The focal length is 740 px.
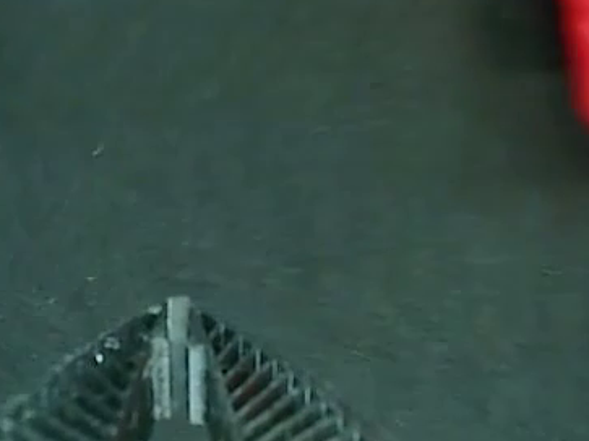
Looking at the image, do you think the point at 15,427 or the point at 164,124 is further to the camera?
the point at 164,124

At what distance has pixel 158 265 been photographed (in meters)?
0.220

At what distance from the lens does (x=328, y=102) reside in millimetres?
203

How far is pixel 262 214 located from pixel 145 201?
0.114ft

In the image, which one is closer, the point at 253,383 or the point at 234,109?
the point at 253,383

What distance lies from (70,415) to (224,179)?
123mm

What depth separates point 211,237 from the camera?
0.714ft

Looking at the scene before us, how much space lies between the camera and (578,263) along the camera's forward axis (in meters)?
0.194

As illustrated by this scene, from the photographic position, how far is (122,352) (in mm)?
114

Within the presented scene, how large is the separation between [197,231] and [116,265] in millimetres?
27

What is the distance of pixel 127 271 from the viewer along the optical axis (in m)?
0.220

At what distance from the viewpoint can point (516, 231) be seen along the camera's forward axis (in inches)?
7.67

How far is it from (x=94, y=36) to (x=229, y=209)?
2.46 inches

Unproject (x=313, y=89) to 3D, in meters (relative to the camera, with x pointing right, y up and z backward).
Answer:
(0.005, 0.036, -0.203)

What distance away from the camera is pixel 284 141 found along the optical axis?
0.208m

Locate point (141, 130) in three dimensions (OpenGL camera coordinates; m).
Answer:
(-0.044, 0.026, -0.210)

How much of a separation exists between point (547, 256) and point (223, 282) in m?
0.090

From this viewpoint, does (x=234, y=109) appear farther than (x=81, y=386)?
Yes

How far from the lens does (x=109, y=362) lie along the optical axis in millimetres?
111

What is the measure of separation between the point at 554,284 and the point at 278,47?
0.096m

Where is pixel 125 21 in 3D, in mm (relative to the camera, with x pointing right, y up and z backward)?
(-47, 56, -204)
